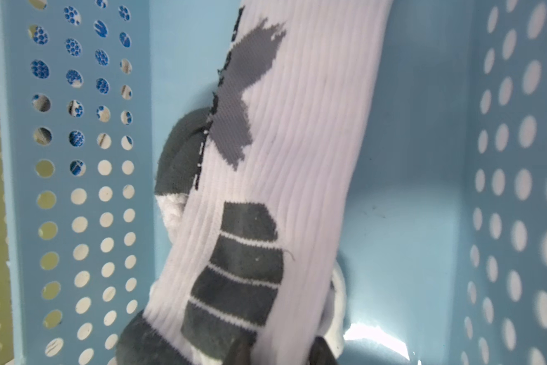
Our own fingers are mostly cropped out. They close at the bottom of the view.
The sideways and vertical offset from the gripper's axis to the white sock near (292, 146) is 0.01 m right and 0.05 m up.
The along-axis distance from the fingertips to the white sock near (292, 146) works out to 0.05 m.
